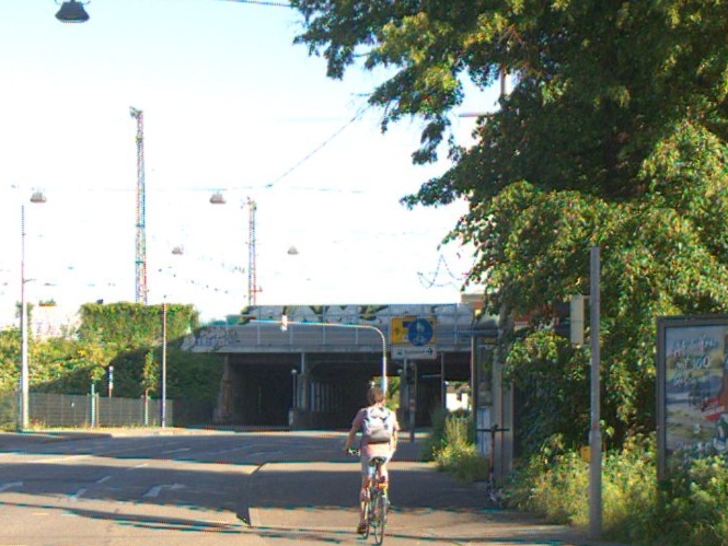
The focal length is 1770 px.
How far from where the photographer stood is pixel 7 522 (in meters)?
24.1

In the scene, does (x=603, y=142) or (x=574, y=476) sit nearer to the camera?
(x=574, y=476)

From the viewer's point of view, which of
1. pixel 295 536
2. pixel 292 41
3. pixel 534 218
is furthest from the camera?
pixel 292 41

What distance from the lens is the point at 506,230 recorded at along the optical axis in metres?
26.4

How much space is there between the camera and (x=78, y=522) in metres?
24.2

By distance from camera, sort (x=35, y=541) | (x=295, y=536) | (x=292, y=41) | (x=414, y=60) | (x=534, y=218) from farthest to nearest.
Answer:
(x=292, y=41), (x=534, y=218), (x=414, y=60), (x=295, y=536), (x=35, y=541)

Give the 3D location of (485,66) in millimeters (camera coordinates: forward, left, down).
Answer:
(30007, -2026, -3289)

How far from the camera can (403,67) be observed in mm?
24771

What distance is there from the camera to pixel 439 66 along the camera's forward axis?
25083mm

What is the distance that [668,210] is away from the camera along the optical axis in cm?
2487

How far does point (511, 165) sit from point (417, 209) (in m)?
2.38

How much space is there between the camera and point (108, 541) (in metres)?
21.0

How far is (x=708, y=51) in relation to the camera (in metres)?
24.8

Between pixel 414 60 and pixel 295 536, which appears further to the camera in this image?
pixel 414 60

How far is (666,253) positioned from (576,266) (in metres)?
1.71

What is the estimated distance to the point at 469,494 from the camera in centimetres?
3049

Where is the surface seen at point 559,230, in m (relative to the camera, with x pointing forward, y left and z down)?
(26.05, -2.87, -0.58)

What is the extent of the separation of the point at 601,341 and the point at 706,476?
2.30 m

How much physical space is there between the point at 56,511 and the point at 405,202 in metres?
7.31

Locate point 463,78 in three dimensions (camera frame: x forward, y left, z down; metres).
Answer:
(30.29, -1.68, -3.14)

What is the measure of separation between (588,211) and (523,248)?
138 centimetres

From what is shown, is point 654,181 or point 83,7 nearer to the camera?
point 654,181

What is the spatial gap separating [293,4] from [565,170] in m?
5.09
